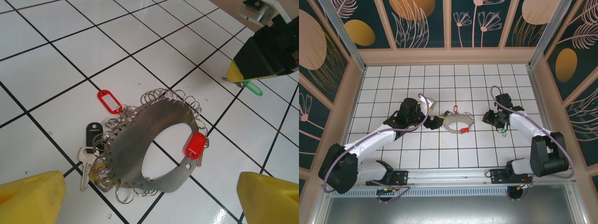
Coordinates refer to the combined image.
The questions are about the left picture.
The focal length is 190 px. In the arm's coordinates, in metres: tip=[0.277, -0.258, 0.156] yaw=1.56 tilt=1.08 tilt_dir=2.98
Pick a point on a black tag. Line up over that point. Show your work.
Black tag: pixel (94, 132)
Where the gripper would land: (116, 212)
Gap right in the picture ≈ -0.041 m
Gap up in the picture ≈ 0.095 m
Picture right, in the arm's axes = (cos(yaw), sin(yaw)) = (cos(1.56), sin(1.56)) = (0.011, 1.000)
Picture up, in the arm's axes = (-sin(yaw), cos(yaw)) = (-1.000, 0.011)
Move = gap right × picture right + gap up × picture up = -0.041 × (0.011, 1.000) + 0.095 × (-1.000, 0.011) = (-0.095, -0.040) m
New position = tip + move = (0.277, -0.258) + (-0.095, -0.040) = (0.182, -0.298) m
Length of the move = √((-0.095)² + (-0.040)²) = 0.103 m
Lined up before the move (within 0.02 m)? 0.103 ≥ 0.02, so no
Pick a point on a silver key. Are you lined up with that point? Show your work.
Silver key: pixel (85, 161)
Where the gripper would land: (116, 212)
Gap right in the picture ≈ -0.045 m
Gap up in the picture ≈ 0.055 m
Picture right, in the arm's axes = (cos(yaw), sin(yaw)) = (cos(1.56), sin(1.56)) = (0.011, 1.000)
Picture up, in the arm's axes = (-sin(yaw), cos(yaw)) = (-1.000, 0.011)
Move = gap right × picture right + gap up × picture up = -0.045 × (0.011, 1.000) + 0.055 × (-1.000, 0.011) = (-0.055, -0.044) m
New position = tip + move = (0.277, -0.258) + (-0.055, -0.044) = (0.222, -0.302) m
Length of the move = √((-0.055)² + (-0.044)²) = 0.070 m
Lined up (within 0.02 m)? 0.070 ≥ 0.02, so no
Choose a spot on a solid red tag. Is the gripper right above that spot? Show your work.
Solid red tag: pixel (195, 144)
Where the gripper would land: (116, 212)
Gap right in the picture ≈ 0.108 m
Gap up in the picture ≈ 0.092 m
Picture right, in the arm's axes = (cos(yaw), sin(yaw)) = (cos(1.56), sin(1.56)) = (0.011, 1.000)
Picture up, in the arm's axes = (-sin(yaw), cos(yaw)) = (-1.000, 0.011)
Move = gap right × picture right + gap up × picture up = 0.108 × (0.011, 1.000) + 0.092 × (-1.000, 0.011) = (-0.091, 0.109) m
New position = tip + move = (0.277, -0.258) + (-0.091, 0.109) = (0.186, -0.149) m
Length of the move = √((-0.091)² + 0.109²) = 0.142 m
Lined up (within 0.02 m)? 0.142 ≥ 0.02, so no
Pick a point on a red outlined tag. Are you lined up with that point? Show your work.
Red outlined tag: pixel (109, 101)
Where the gripper would land: (116, 212)
Gap right in the picture ≈ -0.028 m
Gap up in the picture ≈ 0.150 m
Picture right, in the arm's axes = (cos(yaw), sin(yaw)) = (cos(1.56), sin(1.56)) = (0.011, 1.000)
Picture up, in the arm's axes = (-sin(yaw), cos(yaw)) = (-1.000, 0.011)
Move = gap right × picture right + gap up × picture up = -0.028 × (0.011, 1.000) + 0.150 × (-1.000, 0.011) = (-0.150, -0.026) m
New position = tip + move = (0.277, -0.258) + (-0.150, -0.026) = (0.127, -0.284) m
Length of the move = √((-0.150)² + (-0.026)²) = 0.152 m
Lined up (within 0.02 m)? 0.152 ≥ 0.02, so no
